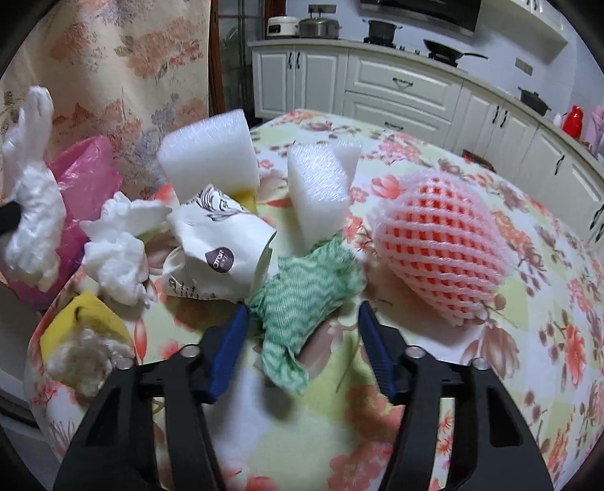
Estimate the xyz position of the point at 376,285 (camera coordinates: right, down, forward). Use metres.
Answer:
(0.051, 0.025, 0.156)

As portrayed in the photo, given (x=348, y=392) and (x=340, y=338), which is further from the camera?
(x=340, y=338)

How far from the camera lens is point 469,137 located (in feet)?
3.516

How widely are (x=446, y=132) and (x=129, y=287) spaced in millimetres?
1642

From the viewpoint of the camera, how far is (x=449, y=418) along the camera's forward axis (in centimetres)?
9.3

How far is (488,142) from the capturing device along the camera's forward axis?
1015mm

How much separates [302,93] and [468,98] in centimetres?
113.6

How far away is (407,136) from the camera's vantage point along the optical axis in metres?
0.342

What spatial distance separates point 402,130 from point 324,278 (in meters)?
1.558

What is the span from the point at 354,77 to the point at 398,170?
4.528 ft

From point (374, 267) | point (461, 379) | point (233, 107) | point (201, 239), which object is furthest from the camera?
point (233, 107)

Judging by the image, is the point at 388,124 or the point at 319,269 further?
the point at 388,124

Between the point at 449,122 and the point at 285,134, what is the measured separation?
1368mm

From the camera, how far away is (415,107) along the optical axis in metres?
1.137

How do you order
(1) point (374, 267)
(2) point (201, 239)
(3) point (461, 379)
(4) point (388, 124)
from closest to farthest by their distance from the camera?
(3) point (461, 379)
(2) point (201, 239)
(1) point (374, 267)
(4) point (388, 124)

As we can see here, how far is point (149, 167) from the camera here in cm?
38.8

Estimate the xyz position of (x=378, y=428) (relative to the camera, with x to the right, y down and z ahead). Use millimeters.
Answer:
(42, 99, 96)

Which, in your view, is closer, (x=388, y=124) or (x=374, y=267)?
(x=374, y=267)

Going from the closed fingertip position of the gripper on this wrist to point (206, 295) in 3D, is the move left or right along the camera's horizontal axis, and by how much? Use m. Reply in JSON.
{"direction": "left", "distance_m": 0.053}

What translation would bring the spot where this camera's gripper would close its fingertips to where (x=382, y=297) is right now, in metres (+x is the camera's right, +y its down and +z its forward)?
(0.053, -0.004, 0.021)

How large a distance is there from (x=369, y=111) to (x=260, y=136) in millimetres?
1349

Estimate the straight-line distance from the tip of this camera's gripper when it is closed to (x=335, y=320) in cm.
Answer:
2.3

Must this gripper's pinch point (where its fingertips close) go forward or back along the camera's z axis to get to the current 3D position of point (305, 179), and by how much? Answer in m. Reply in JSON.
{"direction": "forward", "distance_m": 0.022}

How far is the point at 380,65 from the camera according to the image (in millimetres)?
1041

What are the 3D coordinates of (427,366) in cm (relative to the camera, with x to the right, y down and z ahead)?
(4.3, 4.0, 6.5)

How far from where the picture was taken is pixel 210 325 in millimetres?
136

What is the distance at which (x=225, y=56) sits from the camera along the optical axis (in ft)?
4.299
